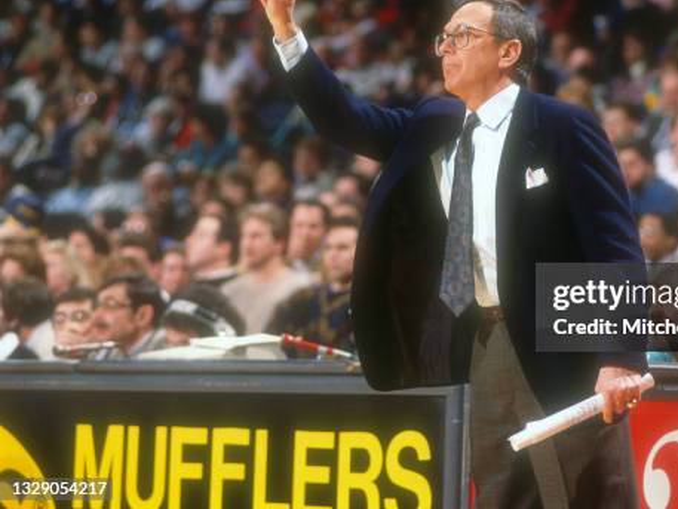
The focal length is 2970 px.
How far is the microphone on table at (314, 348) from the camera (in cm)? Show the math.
Edges: (281, 338), (357, 359)
Actual span ≈ 23.4 cm
Span in pixels = √((357 - 281)² + (359 - 338)²) = 79 px
Distance = focal length · actual span / span in pixels = 2970 · 23.4 / 79 = 879.7 cm
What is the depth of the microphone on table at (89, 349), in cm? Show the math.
Edges: (53, 353), (117, 347)
Actual span ≈ 20.9 cm
Span in pixels = √((117 - 53)² + (353 - 347)²) = 64 px
Distance = focal length · actual span / span in pixels = 2970 · 20.9 / 64 = 969.9 cm
